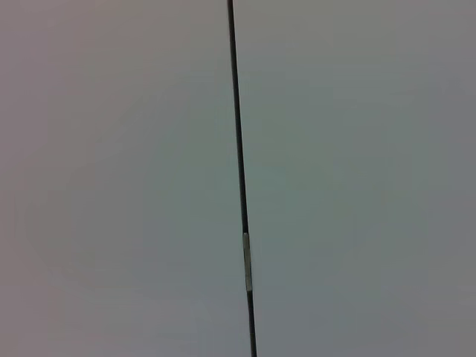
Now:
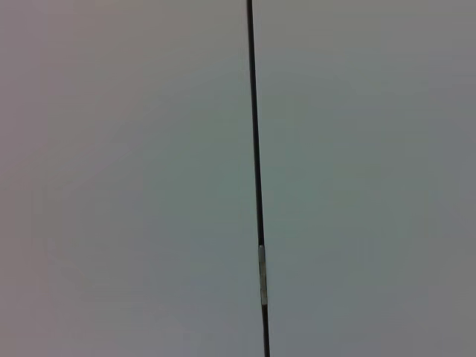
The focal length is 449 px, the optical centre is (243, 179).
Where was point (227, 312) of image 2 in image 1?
[213, 298]
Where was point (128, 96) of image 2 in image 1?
[111, 87]
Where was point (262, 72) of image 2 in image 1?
[243, 62]
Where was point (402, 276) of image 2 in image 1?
[383, 260]
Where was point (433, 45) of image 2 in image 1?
[411, 33]
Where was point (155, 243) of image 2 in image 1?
[141, 232]
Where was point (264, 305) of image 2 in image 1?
[249, 291]
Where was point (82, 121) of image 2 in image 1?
[66, 113]
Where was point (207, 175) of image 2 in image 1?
[190, 164]
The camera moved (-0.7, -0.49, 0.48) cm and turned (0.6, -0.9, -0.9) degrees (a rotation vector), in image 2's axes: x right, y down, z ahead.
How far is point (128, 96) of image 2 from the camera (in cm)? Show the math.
Same point in image 1: (111, 87)
Lens distortion: small
With the camera's turn undone = (111, 87) rotated by (-0.6, 0.9, 0.9) degrees = (120, 90)
Disparity in x = 120 - 128 = -8 px, too small to triangulate
Estimated depth: about 33.1 cm
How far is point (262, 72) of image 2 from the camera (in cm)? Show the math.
Same point in image 1: (243, 62)
Lens distortion: small
With the camera's turn undone = (243, 62) rotated by (-0.6, 0.9, 0.9) degrees = (252, 67)
Disparity in x = 252 - 262 = -10 px
Pixels from centre = 252 - 243 = 9 px
Depth = (focal length * move right - pixels from centre * move ahead) / disparity = (449 * (-0.7) - 9 * 0.48) / (-10) = (-314.3 - 4.32) / (-10) = -318.62 / (-10) = 31.9 cm
